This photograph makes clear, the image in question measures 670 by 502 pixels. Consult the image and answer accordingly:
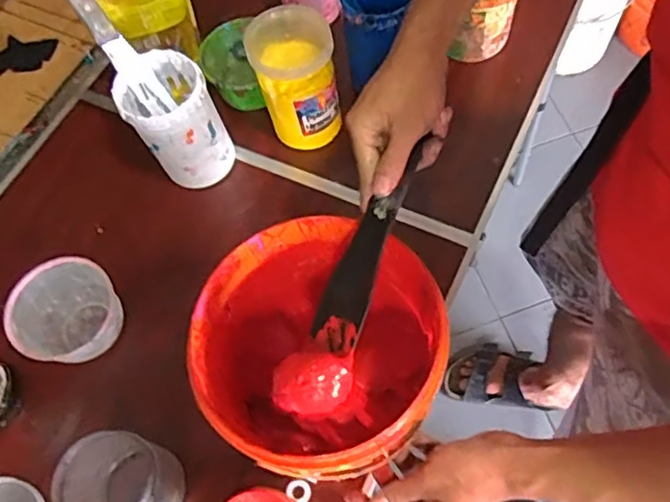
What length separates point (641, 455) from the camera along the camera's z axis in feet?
1.323

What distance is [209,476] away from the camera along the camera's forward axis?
660 mm

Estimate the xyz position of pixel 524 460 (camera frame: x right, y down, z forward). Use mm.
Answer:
(143, 158, 452)

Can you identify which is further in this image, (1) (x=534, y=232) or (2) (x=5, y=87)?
(2) (x=5, y=87)

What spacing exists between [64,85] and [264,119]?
3.571ft

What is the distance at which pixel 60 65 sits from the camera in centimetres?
171.5

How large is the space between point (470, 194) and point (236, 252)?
0.327 m

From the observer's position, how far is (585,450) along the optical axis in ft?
1.415

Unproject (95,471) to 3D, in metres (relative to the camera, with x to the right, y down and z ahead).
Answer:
(-0.243, 0.226, 0.648)

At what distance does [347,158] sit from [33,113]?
3.992ft

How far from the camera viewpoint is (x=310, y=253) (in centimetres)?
64.1

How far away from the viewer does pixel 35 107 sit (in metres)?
1.705

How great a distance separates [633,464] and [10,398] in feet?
2.084

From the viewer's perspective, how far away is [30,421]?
69.6cm

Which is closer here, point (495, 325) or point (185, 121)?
point (185, 121)

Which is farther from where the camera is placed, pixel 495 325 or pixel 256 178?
pixel 495 325

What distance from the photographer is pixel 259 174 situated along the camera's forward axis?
2.659ft

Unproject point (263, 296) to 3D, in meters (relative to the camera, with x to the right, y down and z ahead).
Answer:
(-0.073, 0.047, 0.648)

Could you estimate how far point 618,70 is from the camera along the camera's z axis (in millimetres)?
1625

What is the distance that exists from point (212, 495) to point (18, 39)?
1506 millimetres

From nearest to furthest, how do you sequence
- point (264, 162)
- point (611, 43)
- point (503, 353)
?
point (264, 162), point (503, 353), point (611, 43)

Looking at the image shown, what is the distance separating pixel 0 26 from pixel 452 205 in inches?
58.41

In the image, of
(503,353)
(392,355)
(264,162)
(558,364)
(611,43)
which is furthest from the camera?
(611,43)
